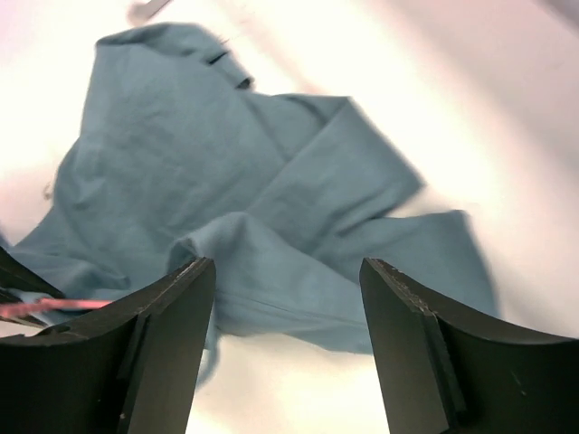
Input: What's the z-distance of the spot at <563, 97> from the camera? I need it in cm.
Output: approx. 37 cm
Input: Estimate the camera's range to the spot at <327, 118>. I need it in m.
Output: approx. 0.38 m
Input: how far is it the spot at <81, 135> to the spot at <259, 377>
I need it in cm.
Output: approx. 33 cm
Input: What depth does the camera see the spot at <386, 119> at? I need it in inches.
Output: approx. 15 in
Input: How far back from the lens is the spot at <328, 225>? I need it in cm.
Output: approx. 36 cm
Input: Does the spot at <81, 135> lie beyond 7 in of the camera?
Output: yes
